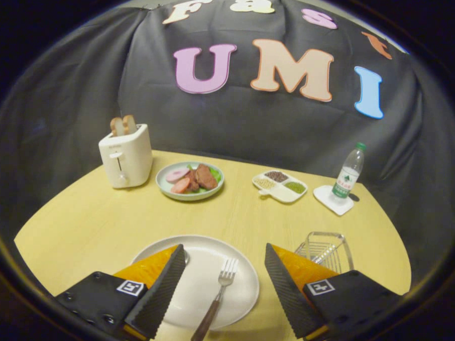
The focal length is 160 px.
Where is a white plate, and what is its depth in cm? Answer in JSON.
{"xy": [191, 197], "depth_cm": 42.4}
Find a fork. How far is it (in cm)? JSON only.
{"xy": [229, 269], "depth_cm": 25.7}
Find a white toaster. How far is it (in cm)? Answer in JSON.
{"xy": [126, 150], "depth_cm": 38.6}
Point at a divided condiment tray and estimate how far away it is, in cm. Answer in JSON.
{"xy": [273, 188], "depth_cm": 52.3}
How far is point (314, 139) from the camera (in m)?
0.650
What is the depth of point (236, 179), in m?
0.594
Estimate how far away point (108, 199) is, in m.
0.396
